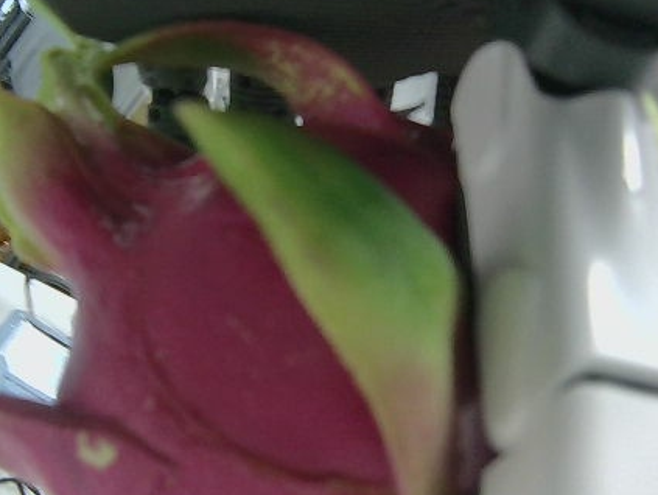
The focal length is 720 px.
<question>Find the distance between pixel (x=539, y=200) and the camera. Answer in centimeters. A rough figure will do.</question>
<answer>7 cm</answer>
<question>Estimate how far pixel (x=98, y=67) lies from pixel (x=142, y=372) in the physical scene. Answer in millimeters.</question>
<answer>43 mm</answer>
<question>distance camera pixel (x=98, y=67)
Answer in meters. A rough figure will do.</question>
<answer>0.10 m</answer>
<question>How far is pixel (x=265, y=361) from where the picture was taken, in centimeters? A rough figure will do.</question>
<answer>9 cm</answer>
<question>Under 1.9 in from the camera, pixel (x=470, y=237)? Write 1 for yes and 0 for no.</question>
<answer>0</answer>
